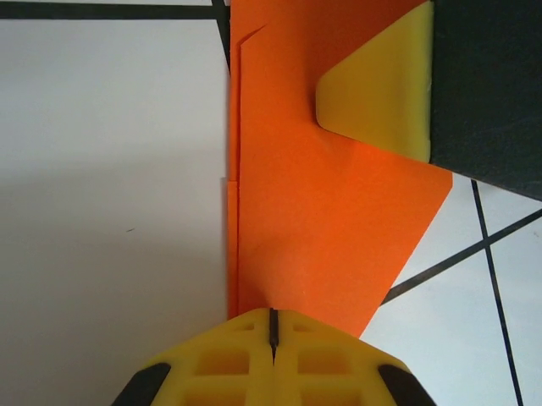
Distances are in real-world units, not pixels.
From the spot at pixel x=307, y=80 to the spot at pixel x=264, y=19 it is 22 mm.
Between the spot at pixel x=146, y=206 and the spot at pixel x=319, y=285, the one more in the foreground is the spot at pixel x=146, y=206.
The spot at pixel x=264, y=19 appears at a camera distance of 100 mm.
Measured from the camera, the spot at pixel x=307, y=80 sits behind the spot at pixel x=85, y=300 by 29 mm.
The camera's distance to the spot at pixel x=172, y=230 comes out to 86 mm.
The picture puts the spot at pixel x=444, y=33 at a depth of 70 mm.
